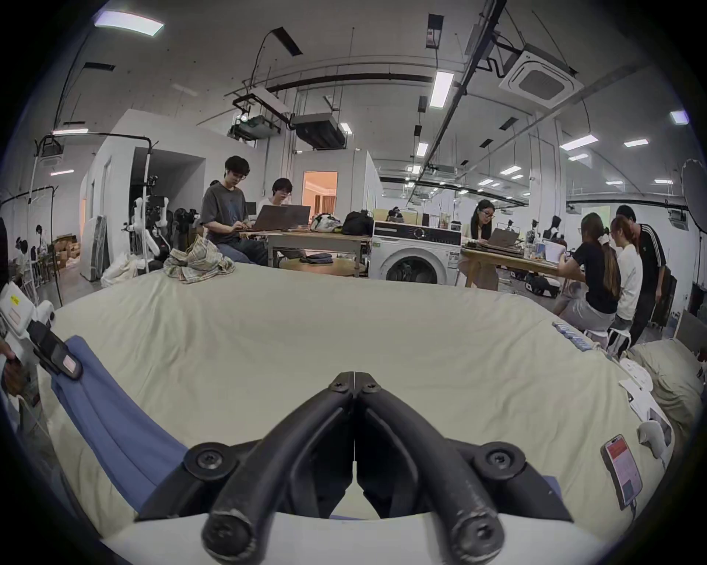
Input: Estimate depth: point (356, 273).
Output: Approx. 158.1 cm.
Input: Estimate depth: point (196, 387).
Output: Approx. 24.6 cm.
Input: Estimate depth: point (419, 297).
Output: Approx. 77.3 cm.
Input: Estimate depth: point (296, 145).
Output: Approx. 556.0 cm.
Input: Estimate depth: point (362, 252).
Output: Approx. 157.0 cm.
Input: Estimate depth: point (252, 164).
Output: Approx. 491.5 cm.
